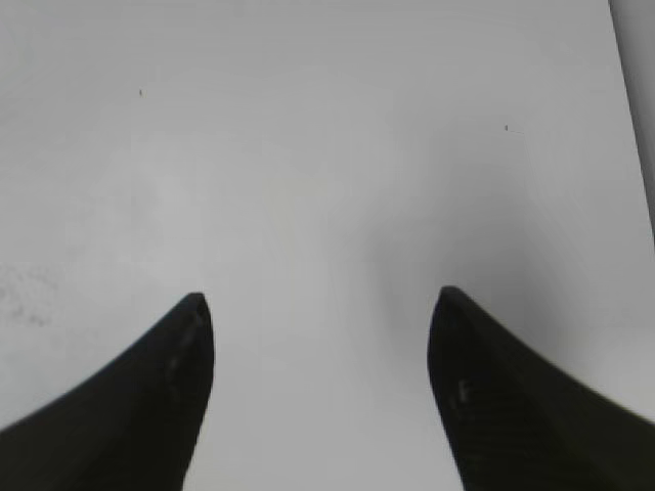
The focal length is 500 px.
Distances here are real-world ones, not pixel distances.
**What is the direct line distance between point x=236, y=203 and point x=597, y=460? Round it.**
Roughly 29 cm

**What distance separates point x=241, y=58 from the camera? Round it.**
Roughly 33 cm

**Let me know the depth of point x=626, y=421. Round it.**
Roughly 7 cm

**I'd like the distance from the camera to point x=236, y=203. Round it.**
Roughly 33 cm

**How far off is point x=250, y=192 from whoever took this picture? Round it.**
Roughly 33 cm

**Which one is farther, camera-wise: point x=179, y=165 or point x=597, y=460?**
Point x=179, y=165

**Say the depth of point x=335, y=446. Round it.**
Roughly 34 cm

